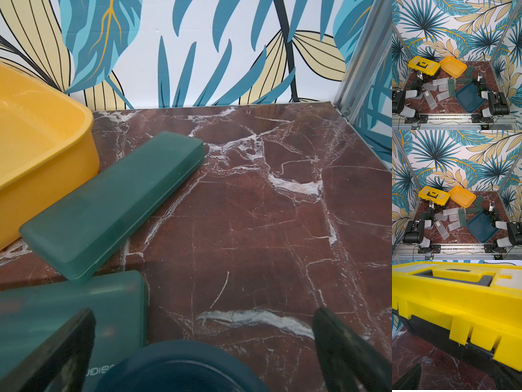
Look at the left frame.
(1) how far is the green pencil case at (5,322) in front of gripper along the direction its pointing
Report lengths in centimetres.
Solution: 3.8 centimetres
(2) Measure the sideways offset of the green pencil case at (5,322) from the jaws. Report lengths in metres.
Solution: 0.141 metres left
